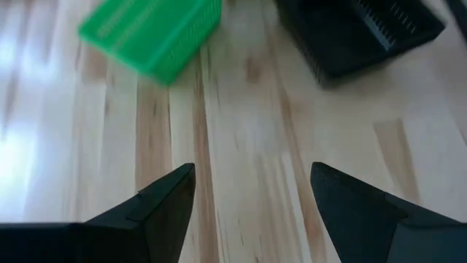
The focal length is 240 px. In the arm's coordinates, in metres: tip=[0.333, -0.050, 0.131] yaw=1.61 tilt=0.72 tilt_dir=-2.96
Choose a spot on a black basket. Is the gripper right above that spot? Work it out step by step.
Black basket: pixel (351, 33)
Spot straight below the gripper: (262, 201)
Offset right in the image: about 0.120 m
Offset up in the image: about 0.203 m
Image right, in the arm's axes = (cos(yaw), sin(yaw)) = (cos(1.61), sin(1.61)) = (-0.039, 0.999)
Image up, in the arm's axes = (-sin(yaw), cos(yaw)) = (-0.999, -0.039)
Move = offset right * image right + offset up * image up = 0.120 * (-0.039, 0.999) + 0.203 * (-0.999, -0.039) = (-0.207, 0.112) m
Target = tip + move = (0.333, -0.050) + (-0.207, 0.112) = (0.126, 0.062) m
Distance to move = sqrt((-0.207)^2 + 0.112^2) = 0.235 m
Lined up (within 0.02 m)? 0.235 >= 0.02, so no
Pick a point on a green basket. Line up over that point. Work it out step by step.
Green basket: pixel (151, 32)
Spot straight below the gripper: (262, 201)
Offset right in the image: about -0.148 m
Offset up in the image: about 0.231 m
Image right, in the arm's axes = (cos(yaw), sin(yaw)) = (cos(1.61), sin(1.61)) = (-0.039, 0.999)
Image up, in the arm's axes = (-sin(yaw), cos(yaw)) = (-0.999, -0.039)
Move = offset right * image right + offset up * image up = -0.148 * (-0.039, 0.999) + 0.231 * (-0.999, -0.039) = (-0.225, -0.157) m
Target = tip + move = (0.333, -0.050) + (-0.225, -0.157) = (0.108, -0.207) m
Distance to move = sqrt((-0.225)^2 + (-0.157)^2) = 0.274 m
Lined up before the move (within 0.02 m)? 0.274 >= 0.02, so no
